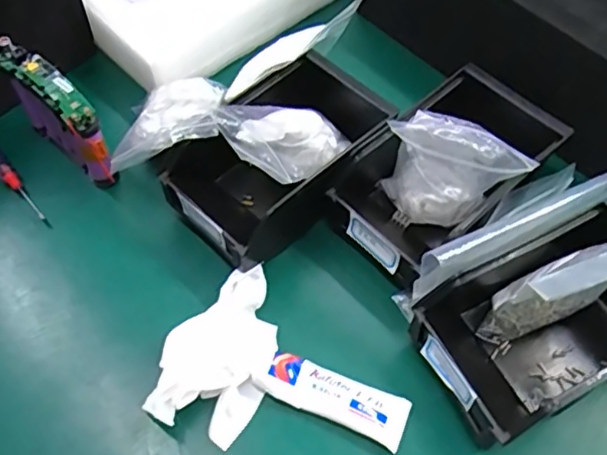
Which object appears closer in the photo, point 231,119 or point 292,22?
point 231,119

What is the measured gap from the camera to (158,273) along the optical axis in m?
0.49

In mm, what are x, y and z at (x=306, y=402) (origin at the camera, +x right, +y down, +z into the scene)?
(2, 122, 421)

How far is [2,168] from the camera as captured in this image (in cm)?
53.2

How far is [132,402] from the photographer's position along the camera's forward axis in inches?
16.83

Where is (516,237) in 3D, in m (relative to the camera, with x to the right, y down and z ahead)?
(0.146, 0.007, 0.415)

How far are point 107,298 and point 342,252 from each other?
19.4 cm

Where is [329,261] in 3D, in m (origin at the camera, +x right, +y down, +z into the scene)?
(0.022, 0.029, 0.513)

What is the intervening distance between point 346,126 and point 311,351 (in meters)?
0.22

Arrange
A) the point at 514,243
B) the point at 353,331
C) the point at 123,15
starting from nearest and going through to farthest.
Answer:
the point at 514,243, the point at 353,331, the point at 123,15

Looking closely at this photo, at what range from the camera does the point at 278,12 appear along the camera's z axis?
0.60m

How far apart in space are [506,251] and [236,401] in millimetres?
215

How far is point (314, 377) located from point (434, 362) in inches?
3.33

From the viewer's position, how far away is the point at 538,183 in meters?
0.48

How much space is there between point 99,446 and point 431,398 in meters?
0.23

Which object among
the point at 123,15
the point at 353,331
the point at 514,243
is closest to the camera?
the point at 514,243

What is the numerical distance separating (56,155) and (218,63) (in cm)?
17.8

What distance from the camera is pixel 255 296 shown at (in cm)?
46.1

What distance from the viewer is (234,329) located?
44.5 centimetres

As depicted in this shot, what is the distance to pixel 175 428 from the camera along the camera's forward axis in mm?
423

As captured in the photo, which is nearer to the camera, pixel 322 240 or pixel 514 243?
pixel 514 243

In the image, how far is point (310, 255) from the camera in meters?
0.51

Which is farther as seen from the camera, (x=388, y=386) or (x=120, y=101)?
(x=120, y=101)
